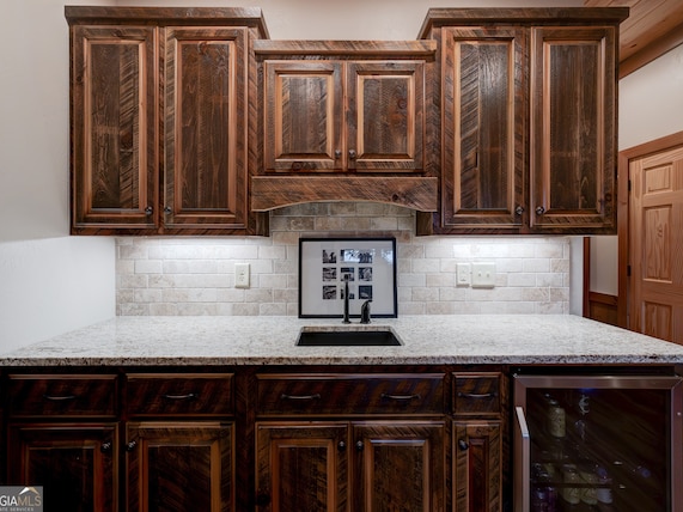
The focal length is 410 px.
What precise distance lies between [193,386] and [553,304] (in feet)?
6.15

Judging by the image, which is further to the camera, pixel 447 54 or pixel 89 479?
pixel 447 54

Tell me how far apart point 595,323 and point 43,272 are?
99.0 inches

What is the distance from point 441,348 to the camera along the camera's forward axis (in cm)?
157

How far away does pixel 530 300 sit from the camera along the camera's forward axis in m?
2.24

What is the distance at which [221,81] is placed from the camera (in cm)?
185

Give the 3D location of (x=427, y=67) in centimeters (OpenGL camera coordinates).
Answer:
(39, 86, -186)

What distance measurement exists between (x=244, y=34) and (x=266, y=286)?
1.22 meters

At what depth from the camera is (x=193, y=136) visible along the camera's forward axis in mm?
1862

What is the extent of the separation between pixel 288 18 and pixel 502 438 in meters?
2.29

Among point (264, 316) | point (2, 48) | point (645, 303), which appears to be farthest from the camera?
point (645, 303)

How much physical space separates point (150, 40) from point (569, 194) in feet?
6.66

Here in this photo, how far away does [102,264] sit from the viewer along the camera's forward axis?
212cm

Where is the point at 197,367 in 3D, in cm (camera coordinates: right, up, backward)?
(-53, -41, -152)

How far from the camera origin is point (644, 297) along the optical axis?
3546mm

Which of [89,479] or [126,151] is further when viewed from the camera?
[126,151]

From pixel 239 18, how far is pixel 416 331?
162 cm

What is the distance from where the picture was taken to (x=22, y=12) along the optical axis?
1599 millimetres

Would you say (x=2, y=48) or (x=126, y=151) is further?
(x=126, y=151)

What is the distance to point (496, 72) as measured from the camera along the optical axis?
6.09 ft

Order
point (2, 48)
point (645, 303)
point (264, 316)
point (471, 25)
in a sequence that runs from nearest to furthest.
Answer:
point (2, 48), point (471, 25), point (264, 316), point (645, 303)

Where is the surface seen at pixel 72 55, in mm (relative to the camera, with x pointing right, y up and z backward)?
(-1201, 895, -1856)

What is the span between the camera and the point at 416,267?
2.23 meters
